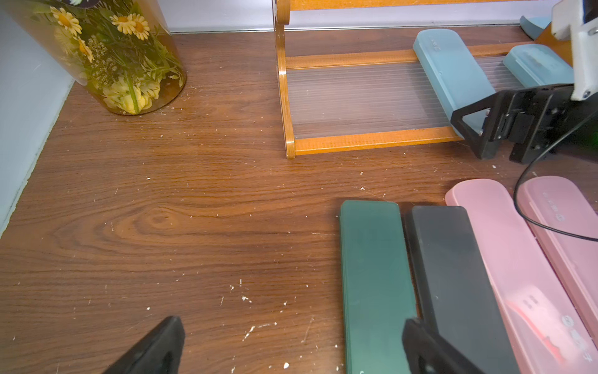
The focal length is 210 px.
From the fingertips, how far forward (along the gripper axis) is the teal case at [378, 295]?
8.9 centimetres

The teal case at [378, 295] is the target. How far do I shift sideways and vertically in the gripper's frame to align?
right: 8.1 centimetres, then down: 8.7 centimetres

